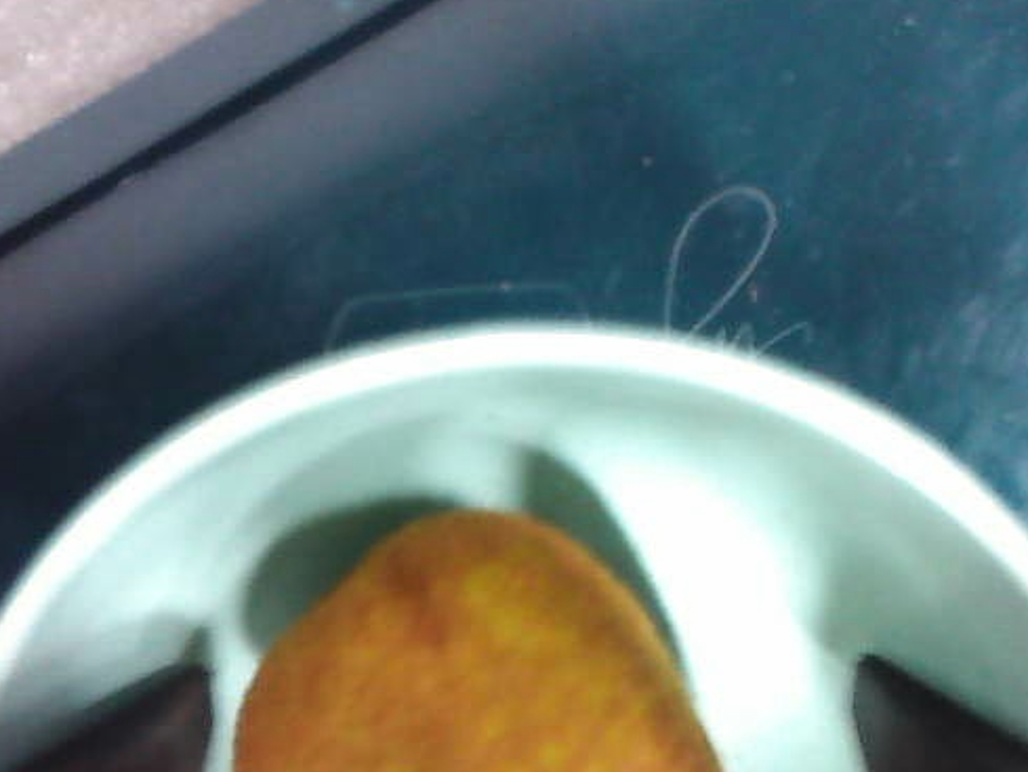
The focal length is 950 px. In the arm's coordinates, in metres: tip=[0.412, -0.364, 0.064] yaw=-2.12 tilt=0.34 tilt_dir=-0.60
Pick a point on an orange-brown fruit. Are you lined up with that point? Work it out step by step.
Orange-brown fruit: pixel (480, 741)
Spot straight below the gripper: (544, 686)
Gap right in the picture ≈ -0.008 m
Gap up in the picture ≈ -0.002 m
Picture right, in the arm's axes = (cos(yaw), sin(yaw)) = (cos(-2.12), sin(-2.12)) = (-0.522, -0.853)
Picture up, in the arm's axes = (-sin(yaw), cos(yaw)) = (0.853, -0.522)
Move = gap right · picture right + gap up · picture up = -0.008 · (-0.522, -0.853) + (-0.002) · (0.853, -0.522) = (0.002, 0.008) m
Target = tip + move = (0.412, -0.364) + (0.002, 0.008) = (0.414, -0.356) m
Distance to move = √(0.002² + 0.008²) = 0.008 m
Lined up (within 0.02 m)? 0.008 < 0.02, so yes
